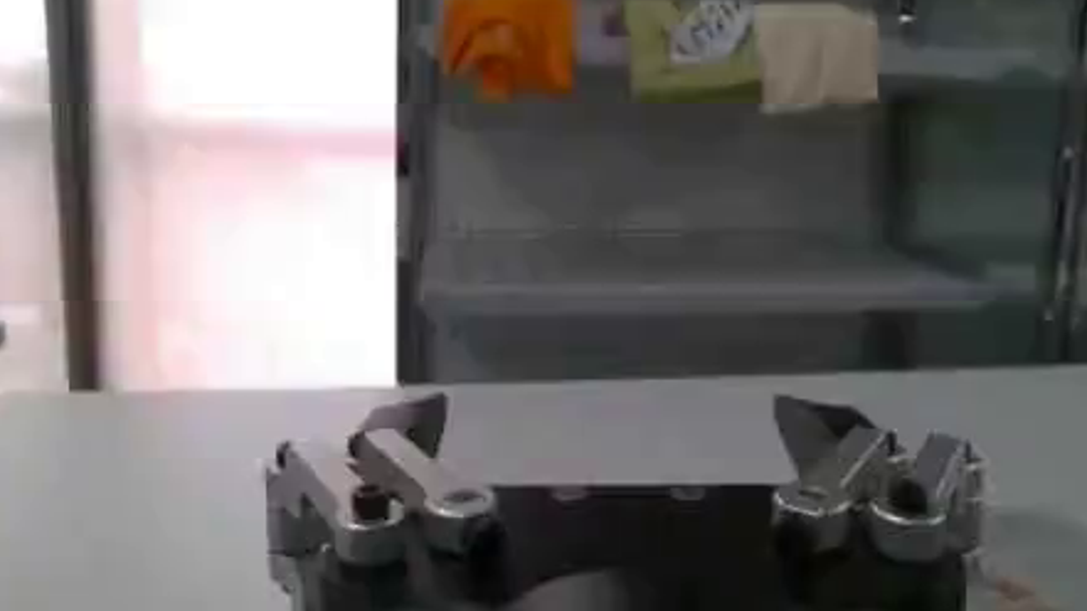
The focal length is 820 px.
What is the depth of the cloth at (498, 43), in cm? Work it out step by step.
Physical size ≈ 18.3 cm
Edge pixels: (442, 43), (575, 43)
Size in the image = 575 − 442 = 133 px
Depth = focal length × physical size / size in the image = 820 × 18.3 / 133 = 112.8 cm
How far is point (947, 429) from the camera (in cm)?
57.3
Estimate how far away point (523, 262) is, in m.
1.330
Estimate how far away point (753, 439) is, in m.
0.552
